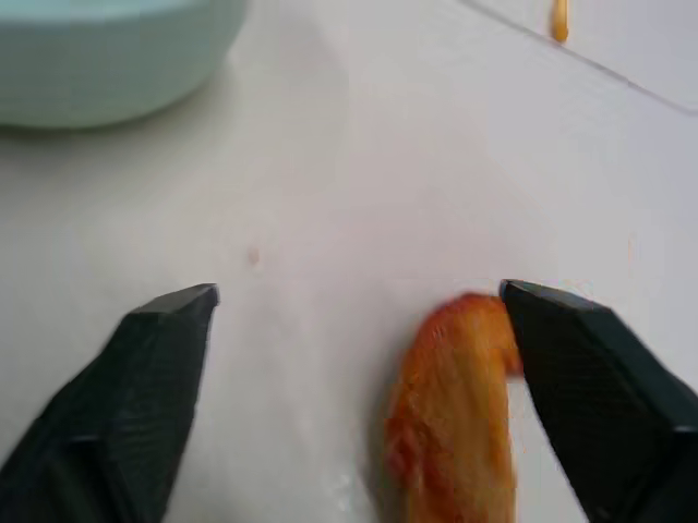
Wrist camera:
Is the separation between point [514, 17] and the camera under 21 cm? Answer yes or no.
no

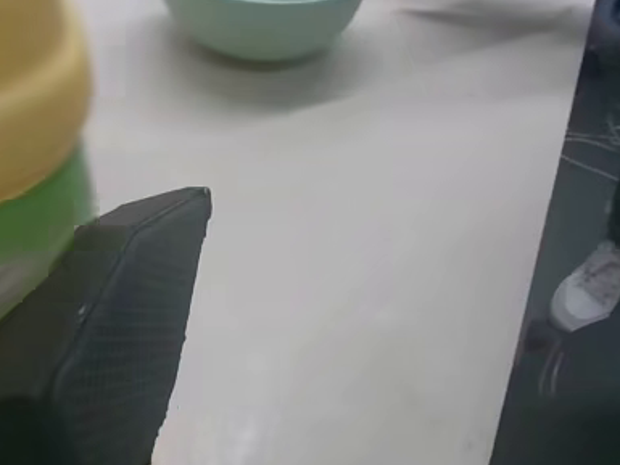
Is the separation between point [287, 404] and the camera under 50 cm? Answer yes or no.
yes

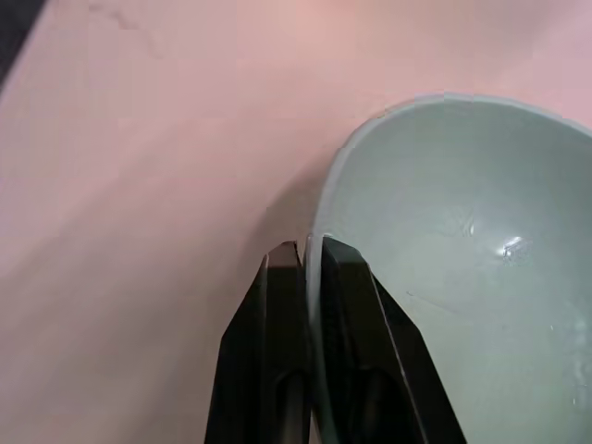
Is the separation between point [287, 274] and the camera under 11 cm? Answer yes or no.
yes

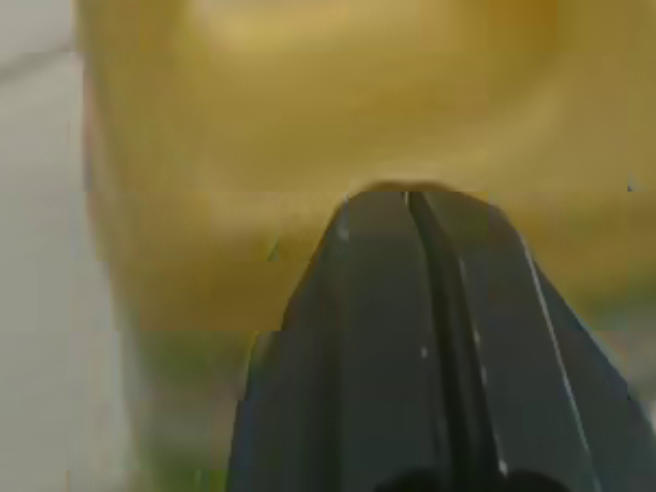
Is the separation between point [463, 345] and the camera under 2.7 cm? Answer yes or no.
no

